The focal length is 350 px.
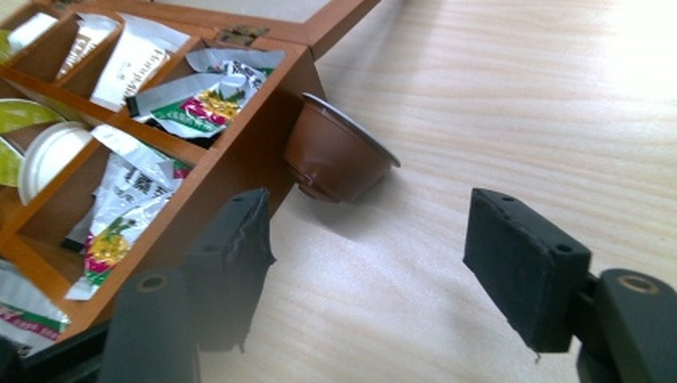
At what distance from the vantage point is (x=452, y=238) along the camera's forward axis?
147mm

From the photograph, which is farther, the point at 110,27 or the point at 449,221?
the point at 110,27

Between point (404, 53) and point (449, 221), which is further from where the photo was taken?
point (404, 53)

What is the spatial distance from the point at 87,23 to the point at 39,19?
0.05 m

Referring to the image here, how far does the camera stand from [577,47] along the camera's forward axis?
0.599ft

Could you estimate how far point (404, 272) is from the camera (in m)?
0.14

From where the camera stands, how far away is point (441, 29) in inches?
8.38

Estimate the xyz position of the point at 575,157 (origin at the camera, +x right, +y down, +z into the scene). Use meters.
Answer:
(0.105, -0.015, 0.153)

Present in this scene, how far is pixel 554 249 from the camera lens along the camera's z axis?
0.07 metres

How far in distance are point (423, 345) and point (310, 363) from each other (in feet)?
0.15

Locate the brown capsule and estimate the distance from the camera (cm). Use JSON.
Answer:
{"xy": [336, 160], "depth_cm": 14.1}

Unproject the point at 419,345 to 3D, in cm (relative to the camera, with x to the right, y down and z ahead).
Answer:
(3.1, 5.8, 13.0)

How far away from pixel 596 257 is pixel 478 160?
0.198 feet

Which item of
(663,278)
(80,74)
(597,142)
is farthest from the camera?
(80,74)

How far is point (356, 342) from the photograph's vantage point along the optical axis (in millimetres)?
136

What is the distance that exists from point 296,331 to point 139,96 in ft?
0.41

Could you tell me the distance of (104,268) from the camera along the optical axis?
12.5 centimetres

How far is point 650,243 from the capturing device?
0.13 m
